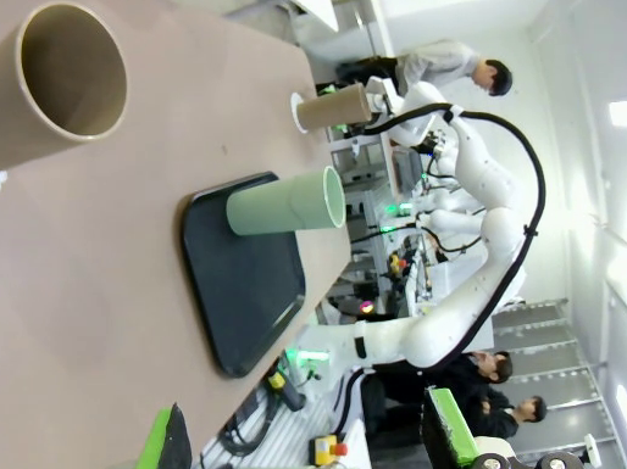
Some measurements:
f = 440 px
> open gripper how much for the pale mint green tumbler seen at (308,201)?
7.1 cm
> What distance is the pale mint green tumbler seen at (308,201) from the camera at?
58.5 cm
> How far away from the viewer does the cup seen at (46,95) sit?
27.1 cm
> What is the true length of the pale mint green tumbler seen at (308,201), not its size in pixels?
17.2 cm
